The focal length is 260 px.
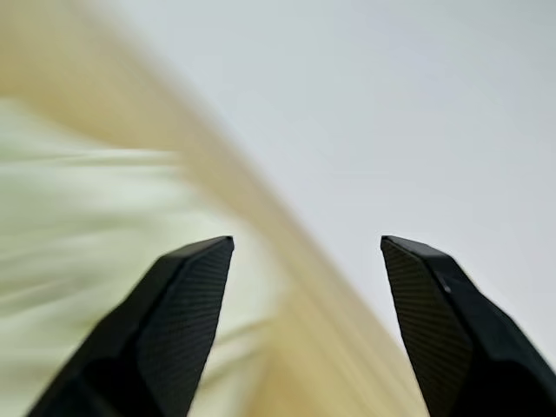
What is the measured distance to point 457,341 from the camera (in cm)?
5.7

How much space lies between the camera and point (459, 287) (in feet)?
0.203

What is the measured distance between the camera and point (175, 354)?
0.207ft

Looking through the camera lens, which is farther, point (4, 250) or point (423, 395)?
point (4, 250)

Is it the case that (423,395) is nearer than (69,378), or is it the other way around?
(69,378)

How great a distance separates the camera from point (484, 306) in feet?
0.191

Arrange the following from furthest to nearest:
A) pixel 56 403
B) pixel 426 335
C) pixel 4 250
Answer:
pixel 4 250 → pixel 426 335 → pixel 56 403

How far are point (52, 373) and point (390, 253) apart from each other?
0.688 ft

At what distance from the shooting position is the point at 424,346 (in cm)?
6.9

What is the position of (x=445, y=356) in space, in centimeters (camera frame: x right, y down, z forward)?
(3.8, 3.1, 6.1)

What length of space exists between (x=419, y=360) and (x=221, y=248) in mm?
67

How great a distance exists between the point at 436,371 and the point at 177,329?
64mm

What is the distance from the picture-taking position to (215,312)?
0.087 m

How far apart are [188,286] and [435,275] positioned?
62 mm

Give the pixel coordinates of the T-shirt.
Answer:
(78, 251)

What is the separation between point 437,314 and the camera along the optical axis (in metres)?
0.063

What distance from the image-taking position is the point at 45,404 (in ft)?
0.142

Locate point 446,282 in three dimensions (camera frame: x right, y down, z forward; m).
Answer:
(0.039, 0.014, 0.063)
